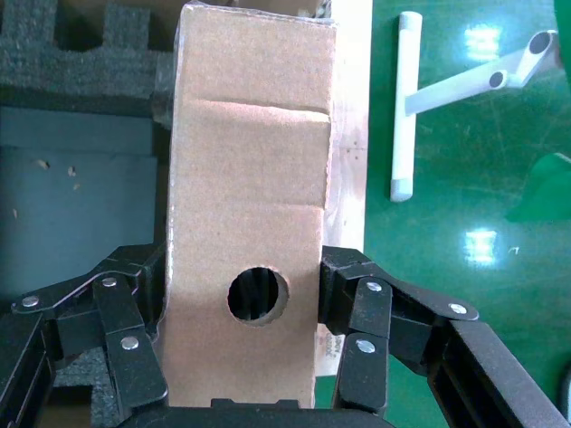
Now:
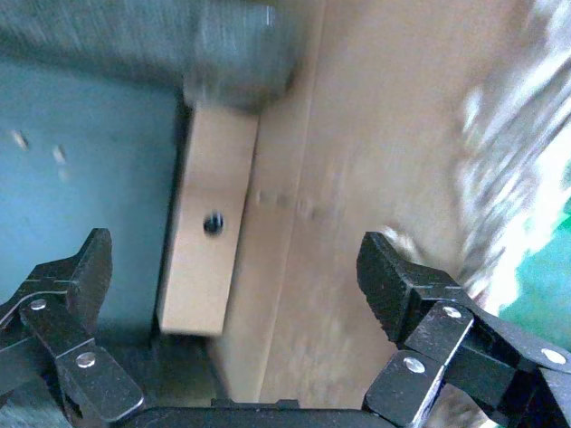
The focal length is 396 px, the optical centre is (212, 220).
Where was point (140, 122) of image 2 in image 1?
[128, 143]
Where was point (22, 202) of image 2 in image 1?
[48, 208]
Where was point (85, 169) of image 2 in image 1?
[91, 181]
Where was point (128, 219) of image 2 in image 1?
[126, 215]
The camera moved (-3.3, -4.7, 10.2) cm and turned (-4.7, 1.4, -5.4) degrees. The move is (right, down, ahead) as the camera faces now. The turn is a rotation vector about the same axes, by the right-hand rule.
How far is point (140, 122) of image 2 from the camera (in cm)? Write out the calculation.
Same point in image 1: (128, 143)
Lens distortion: small
Corrected for the turn = (128, 143) rotated by (4.7, -1.4, 5.4) degrees = (125, 100)
Parallax in y = 100 - 122 = -22 px
Pixels from centre = 100 - 220 = -120 px
Depth = (focal length * move down - pixels from centre * move ahead) / parallax = (396 * (-4.7) - (-120) * 10.2) / (-22) = (-1861.2 - (-1224)) / (-22) = -637.2 / (-22) = 29.0 cm
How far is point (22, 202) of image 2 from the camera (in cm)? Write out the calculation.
Same point in image 1: (48, 208)
Lens distortion: small
Corrected for the turn = (48, 208) rotated by (4.7, -1.4, 5.4) degrees = (39, 159)
Parallax in y = 159 - 202 = -43 px
Pixels from centre = 159 - 220 = -61 px
Depth = (focal length * move down - pixels from centre * move ahead) / parallax = (396 * (-4.7) - (-61) * 10.2) / (-43) = (-1861.2 - (-622.2)) / (-43) = -1239 / (-43) = 28.8 cm
